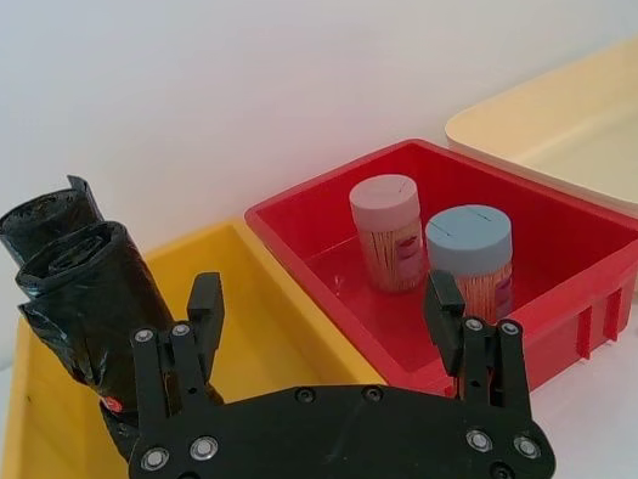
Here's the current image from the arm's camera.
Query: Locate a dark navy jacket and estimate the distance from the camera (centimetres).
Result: I don't see the dark navy jacket anywhere in the frame.
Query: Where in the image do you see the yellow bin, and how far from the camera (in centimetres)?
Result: <35, 458>, 23.7 cm
